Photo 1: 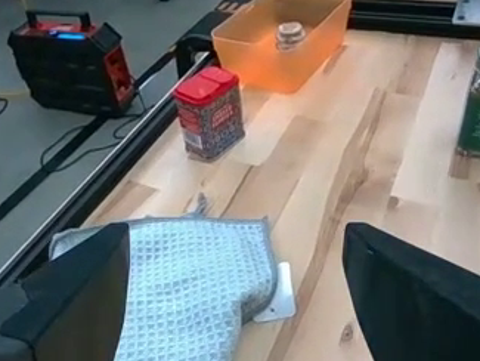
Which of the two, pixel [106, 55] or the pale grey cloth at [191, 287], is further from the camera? pixel [106, 55]
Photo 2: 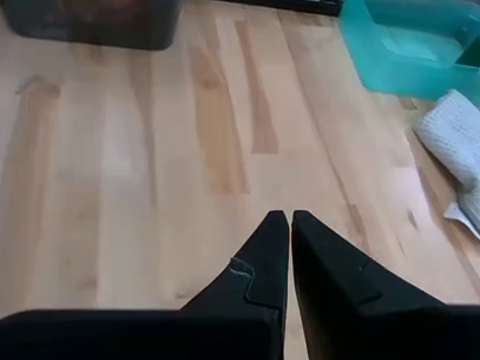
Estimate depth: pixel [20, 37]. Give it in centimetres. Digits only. 42.4
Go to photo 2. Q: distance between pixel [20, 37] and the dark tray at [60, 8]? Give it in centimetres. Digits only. 6.1
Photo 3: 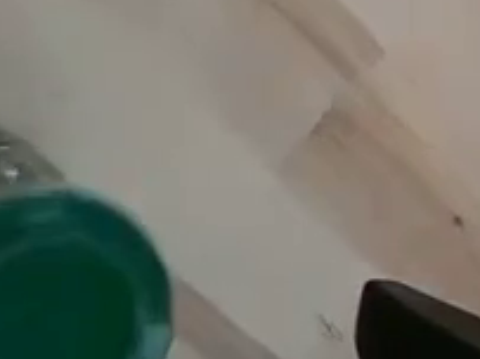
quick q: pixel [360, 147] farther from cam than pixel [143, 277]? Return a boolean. True
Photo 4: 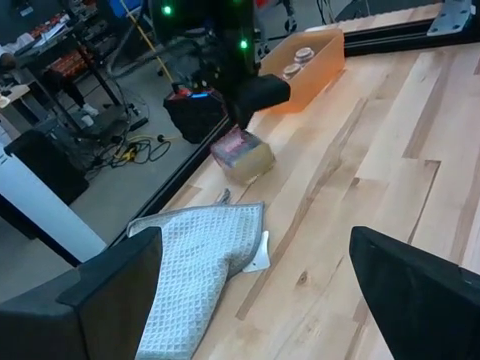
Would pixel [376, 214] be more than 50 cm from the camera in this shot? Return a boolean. False
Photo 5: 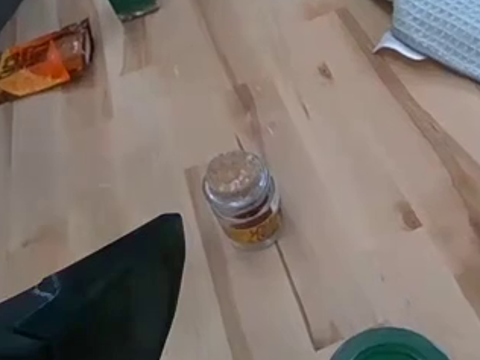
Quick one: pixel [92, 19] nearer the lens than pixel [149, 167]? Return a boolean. False
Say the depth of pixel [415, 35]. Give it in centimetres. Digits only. 35.8
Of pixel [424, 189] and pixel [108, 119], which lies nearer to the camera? pixel [424, 189]
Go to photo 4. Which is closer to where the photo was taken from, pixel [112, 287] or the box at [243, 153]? pixel [112, 287]
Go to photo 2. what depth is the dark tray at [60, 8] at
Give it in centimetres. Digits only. 40.2
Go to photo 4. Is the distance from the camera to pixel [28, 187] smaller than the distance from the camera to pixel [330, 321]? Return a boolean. False
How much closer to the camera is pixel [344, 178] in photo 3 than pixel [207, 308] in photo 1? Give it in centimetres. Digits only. 9.6
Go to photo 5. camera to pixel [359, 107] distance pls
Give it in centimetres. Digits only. 35.8
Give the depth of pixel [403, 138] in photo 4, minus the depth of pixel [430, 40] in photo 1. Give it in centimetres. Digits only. -24.4
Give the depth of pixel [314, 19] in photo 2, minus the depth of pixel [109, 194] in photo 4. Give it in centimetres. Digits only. -197.5
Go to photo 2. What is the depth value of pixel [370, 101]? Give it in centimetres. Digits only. 50.0
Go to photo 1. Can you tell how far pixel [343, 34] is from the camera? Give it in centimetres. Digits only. 69.9
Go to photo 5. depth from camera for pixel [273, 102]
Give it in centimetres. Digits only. 38.3
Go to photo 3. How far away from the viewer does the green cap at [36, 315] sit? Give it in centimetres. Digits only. 11.9
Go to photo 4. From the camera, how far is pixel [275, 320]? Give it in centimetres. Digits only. 32.4
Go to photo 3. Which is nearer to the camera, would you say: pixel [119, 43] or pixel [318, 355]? pixel [119, 43]
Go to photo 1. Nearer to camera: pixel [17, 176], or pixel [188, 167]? pixel [188, 167]
